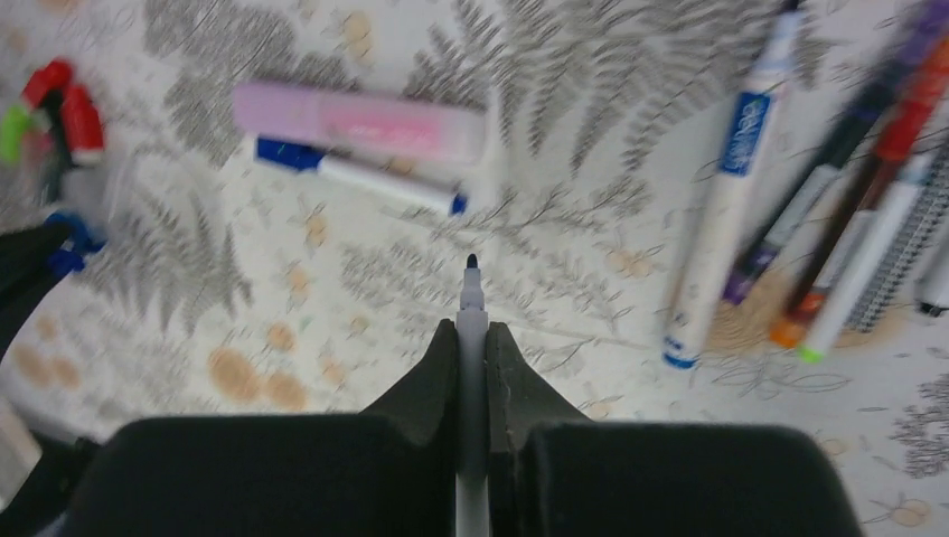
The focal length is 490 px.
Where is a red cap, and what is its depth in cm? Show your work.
Position in the image: (81, 114)
Opposite edges: (73, 86), (91, 164)
Apparent span = √((91 - 73)² + (164 - 86)²) = 80 px
True span ≈ 4.2 cm
Distance from the camera = focal length × true span / apparent span = 490 × 4.2 / 80 = 25.7 cm
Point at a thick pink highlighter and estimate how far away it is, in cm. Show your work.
Position in the image: (301, 114)
Opposite edges: (233, 105), (485, 140)
Apparent span = √((485 - 233)² + (140 - 105)²) = 254 px
True span ≈ 11.6 cm
Distance from the camera = focal length × true span / apparent span = 490 × 11.6 / 254 = 22.4 cm
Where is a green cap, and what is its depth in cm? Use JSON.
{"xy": [811, 357], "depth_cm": 18.7}
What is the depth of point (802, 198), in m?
0.169
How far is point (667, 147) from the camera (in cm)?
18.4
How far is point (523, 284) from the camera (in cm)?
22.4
